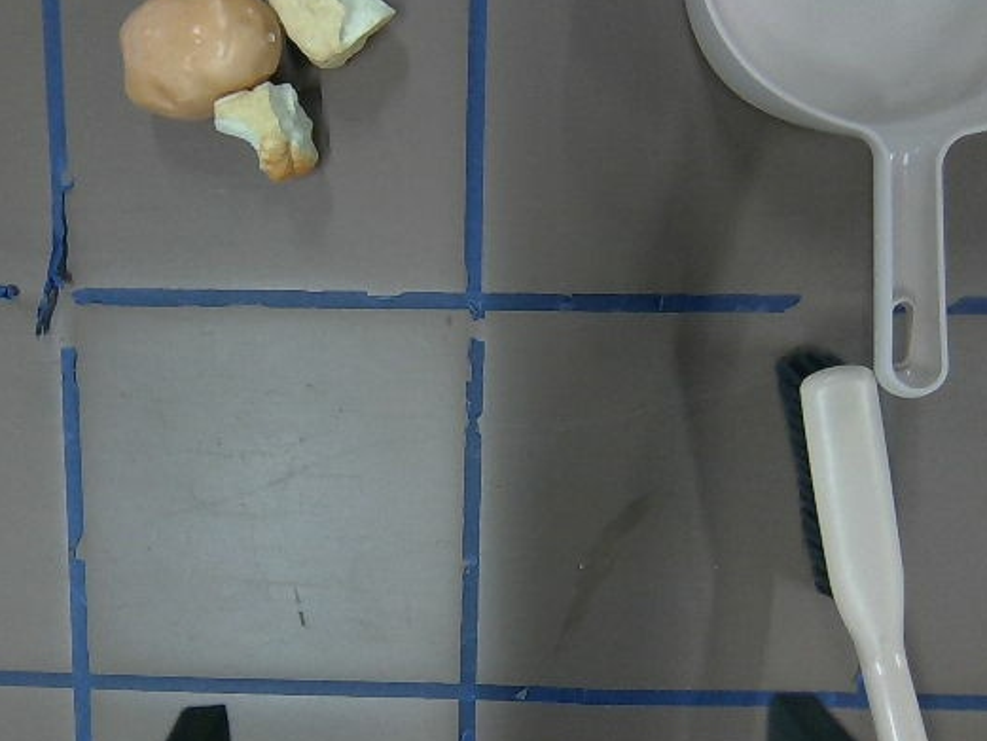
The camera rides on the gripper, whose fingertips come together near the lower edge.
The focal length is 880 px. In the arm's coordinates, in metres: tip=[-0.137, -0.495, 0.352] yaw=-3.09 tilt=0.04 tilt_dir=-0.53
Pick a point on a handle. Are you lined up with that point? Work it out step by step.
Handle: pixel (910, 258)
Where the gripper would land: (470, 446)
Error right in the image ≈ 0.212 m
Error up in the image ≈ 0.097 m
Image right, in the arm's axes = (cos(yaw), sin(yaw)) = (cos(-3.09), sin(-3.09)) = (-0.999, -0.052)
Image up, in the arm's axes = (-sin(yaw), cos(yaw)) = (0.052, -0.999)
Move = error right × image right + error up × image up = 0.212 × (-0.999, -0.052) + 0.097 × (0.052, -0.999) = (-0.207, -0.108) m
Goal = tip + move = (-0.137, -0.495) + (-0.207, -0.108) = (-0.344, -0.603) m
Distance to move = √((-0.207)² + (-0.108)²) = 0.233 m
Lined up (within 0.02 m)? 0.233 ≥ 0.02, so no
